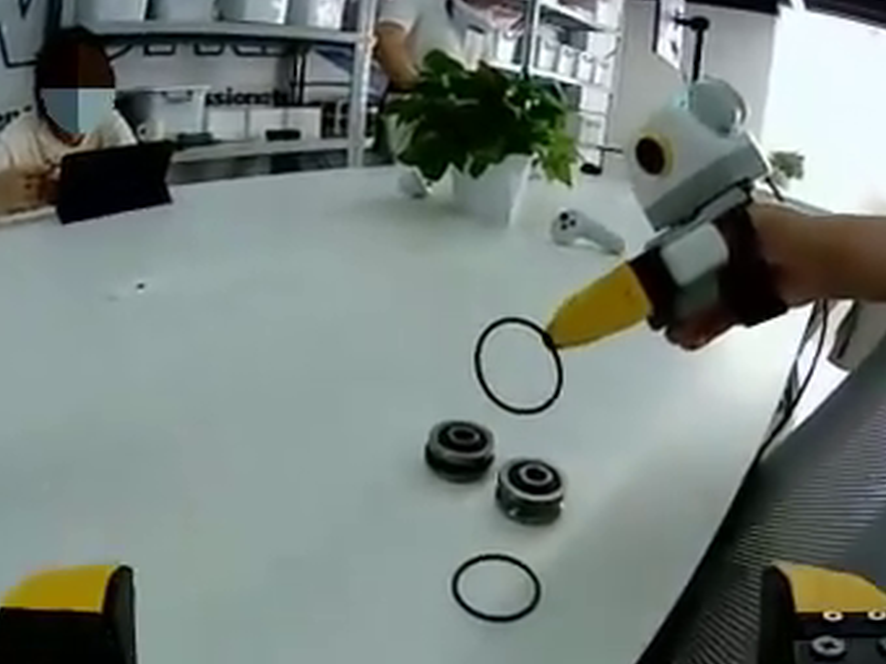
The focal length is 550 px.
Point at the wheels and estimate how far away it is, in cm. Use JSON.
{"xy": [457, 446], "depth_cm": 33.0}
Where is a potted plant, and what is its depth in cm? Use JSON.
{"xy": [480, 134], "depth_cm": 92.1}
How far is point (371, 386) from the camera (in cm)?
41.7
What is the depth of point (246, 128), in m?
2.448
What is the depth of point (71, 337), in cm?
41.8
